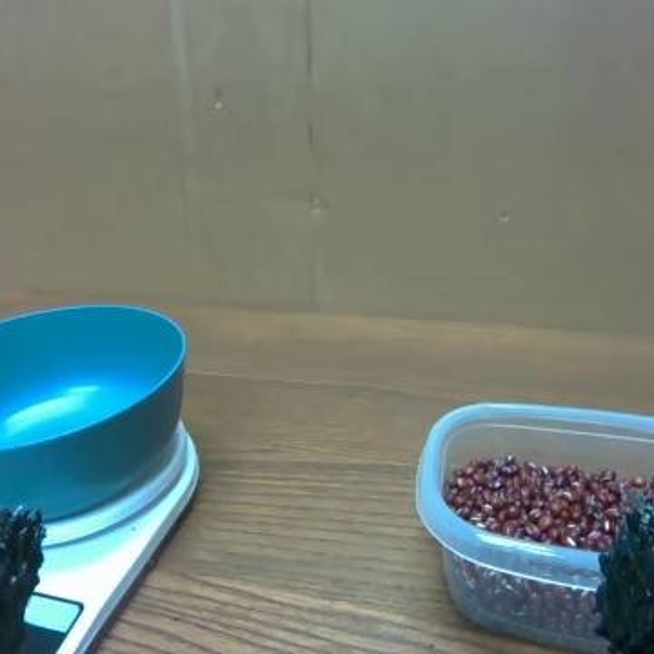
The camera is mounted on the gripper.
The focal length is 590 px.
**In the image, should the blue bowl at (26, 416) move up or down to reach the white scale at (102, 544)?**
Down.

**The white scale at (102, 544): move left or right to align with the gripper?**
Right.

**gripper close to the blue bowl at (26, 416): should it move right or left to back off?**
Right.

